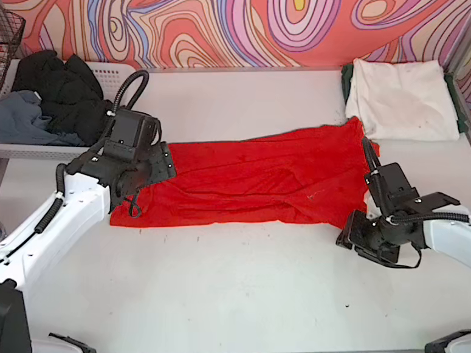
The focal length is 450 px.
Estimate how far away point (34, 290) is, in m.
0.48
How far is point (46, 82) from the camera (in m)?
1.07
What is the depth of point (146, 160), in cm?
76.7
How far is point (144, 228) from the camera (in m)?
0.94
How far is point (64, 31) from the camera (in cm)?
118.9
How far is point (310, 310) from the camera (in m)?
0.84
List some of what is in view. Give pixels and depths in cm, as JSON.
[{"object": "black garment in basket", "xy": [74, 104], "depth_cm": 100.5}, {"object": "grey garment in basket", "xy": [16, 119], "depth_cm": 100.7}]
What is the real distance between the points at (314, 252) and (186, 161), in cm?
34.6
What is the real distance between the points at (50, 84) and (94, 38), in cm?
20.1
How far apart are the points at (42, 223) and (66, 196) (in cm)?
6.1
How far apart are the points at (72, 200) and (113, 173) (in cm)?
7.2
